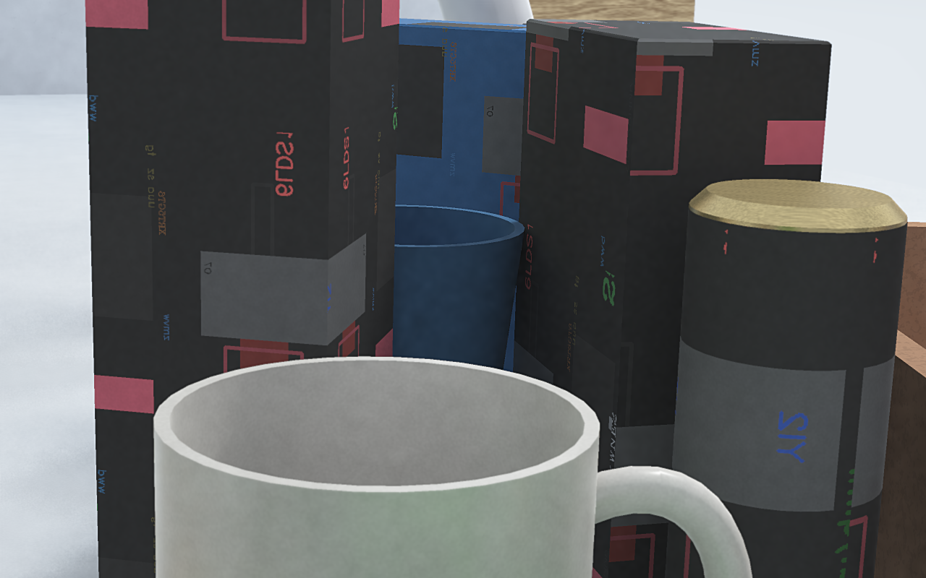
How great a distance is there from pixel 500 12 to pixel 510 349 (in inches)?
8.42

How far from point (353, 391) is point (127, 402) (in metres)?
0.081

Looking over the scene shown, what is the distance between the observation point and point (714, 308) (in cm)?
37.0

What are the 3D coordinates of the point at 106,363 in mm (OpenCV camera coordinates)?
(-92, 19, 398)

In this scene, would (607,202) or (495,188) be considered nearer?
(607,202)

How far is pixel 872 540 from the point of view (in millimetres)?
384

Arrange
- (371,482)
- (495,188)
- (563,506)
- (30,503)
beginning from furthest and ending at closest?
(495,188) → (30,503) → (371,482) → (563,506)

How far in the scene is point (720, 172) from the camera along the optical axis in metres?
0.418

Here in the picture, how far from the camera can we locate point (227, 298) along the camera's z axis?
0.388 meters

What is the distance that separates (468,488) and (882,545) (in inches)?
9.52

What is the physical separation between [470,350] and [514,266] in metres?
0.031

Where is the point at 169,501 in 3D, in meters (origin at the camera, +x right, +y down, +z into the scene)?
(-0.055, 0.040, 0.287)

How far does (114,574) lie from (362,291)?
3.97 inches

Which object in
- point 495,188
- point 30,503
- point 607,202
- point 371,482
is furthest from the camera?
point 495,188

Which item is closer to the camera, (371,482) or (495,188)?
(371,482)

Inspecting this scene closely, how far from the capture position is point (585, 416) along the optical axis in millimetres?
311

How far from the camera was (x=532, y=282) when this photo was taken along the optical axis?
1.627 feet

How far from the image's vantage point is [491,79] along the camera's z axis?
55.6 cm

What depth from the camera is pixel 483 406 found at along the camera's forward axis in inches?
13.53

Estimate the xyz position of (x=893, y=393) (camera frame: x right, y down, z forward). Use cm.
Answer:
(13.0, 3.1, 46.2)

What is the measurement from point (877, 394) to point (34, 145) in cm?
115.0

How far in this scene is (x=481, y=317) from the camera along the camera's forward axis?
1.568 ft
